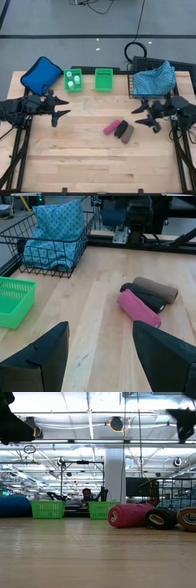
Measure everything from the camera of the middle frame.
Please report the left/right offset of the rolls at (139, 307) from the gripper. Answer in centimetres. right by 10.0
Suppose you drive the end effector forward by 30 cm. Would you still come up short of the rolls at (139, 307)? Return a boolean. False
